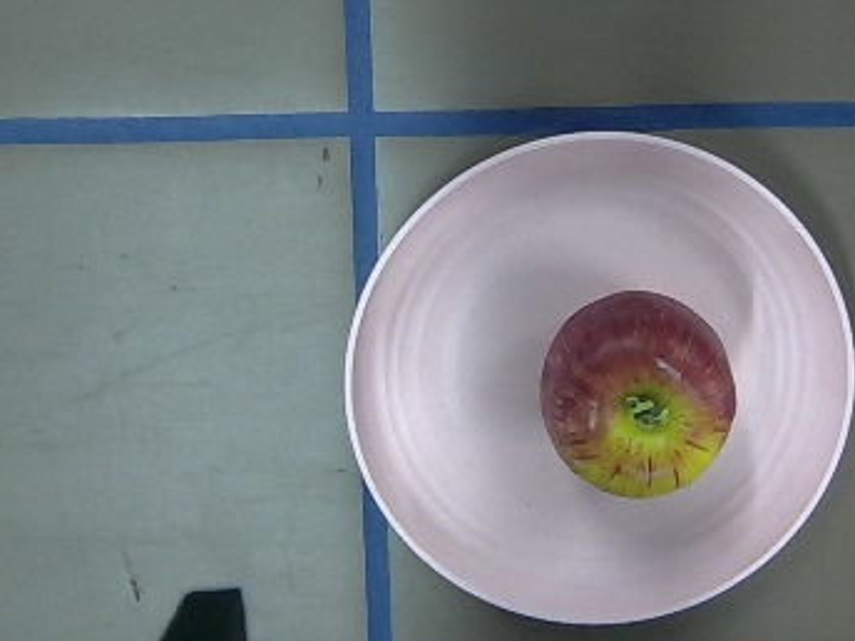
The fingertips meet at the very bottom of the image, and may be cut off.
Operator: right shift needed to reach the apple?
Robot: yes
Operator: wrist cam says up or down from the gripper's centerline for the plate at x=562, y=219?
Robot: up
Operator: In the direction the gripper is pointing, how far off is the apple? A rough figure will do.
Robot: 244 millimeters
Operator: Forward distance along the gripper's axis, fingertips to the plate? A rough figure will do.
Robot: 304 millimeters
